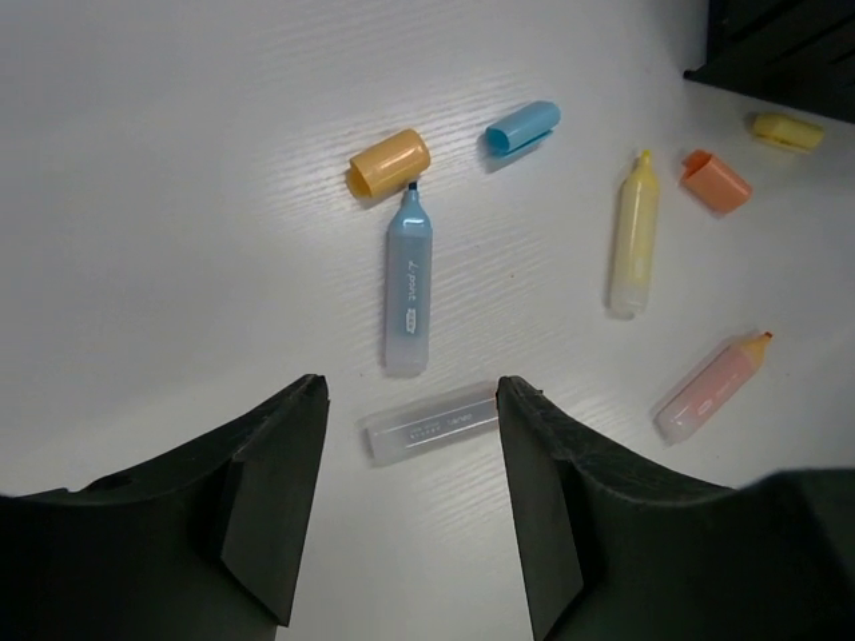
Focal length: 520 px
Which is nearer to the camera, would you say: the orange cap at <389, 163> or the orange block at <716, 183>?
the orange cap
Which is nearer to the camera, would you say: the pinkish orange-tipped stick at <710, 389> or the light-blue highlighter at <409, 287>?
the light-blue highlighter
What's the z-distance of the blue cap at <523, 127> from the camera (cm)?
29.2 cm
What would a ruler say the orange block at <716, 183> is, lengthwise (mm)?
47 mm
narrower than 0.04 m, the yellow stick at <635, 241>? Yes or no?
yes
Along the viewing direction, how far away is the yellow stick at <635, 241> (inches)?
12.6 in
